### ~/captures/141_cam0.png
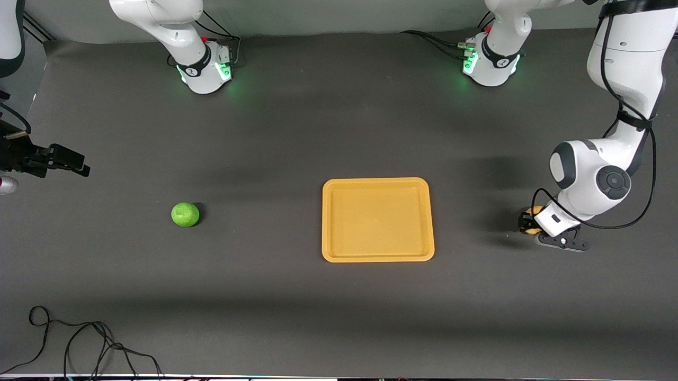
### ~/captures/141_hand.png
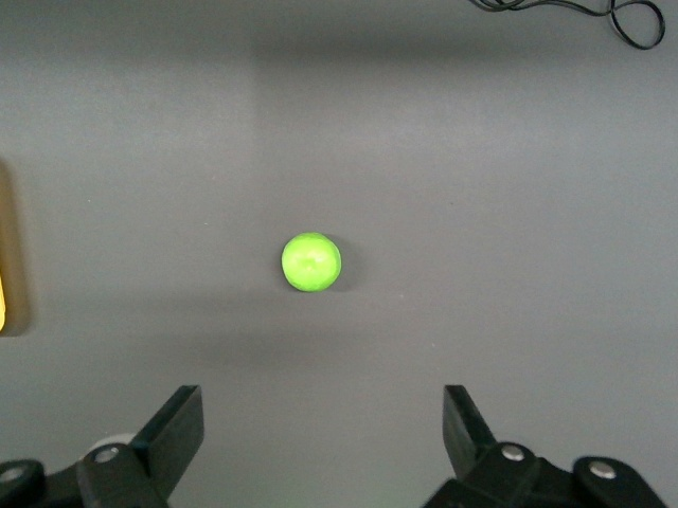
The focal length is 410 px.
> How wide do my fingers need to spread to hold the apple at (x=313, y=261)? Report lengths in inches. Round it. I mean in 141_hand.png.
~3 inches
